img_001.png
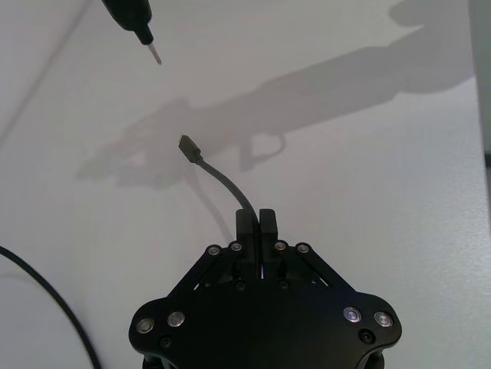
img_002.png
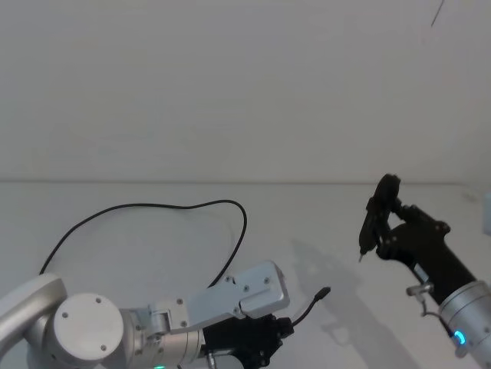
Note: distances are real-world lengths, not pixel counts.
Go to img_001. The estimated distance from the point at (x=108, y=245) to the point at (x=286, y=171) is 7.0 inches.
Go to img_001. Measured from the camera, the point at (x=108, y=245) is 11.0 inches away.
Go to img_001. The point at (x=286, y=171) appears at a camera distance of 10.7 inches.
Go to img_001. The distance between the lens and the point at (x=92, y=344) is 9.2 inches.
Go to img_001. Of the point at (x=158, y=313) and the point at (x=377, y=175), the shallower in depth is the point at (x=158, y=313).
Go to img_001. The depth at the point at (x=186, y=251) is 10.1 inches.
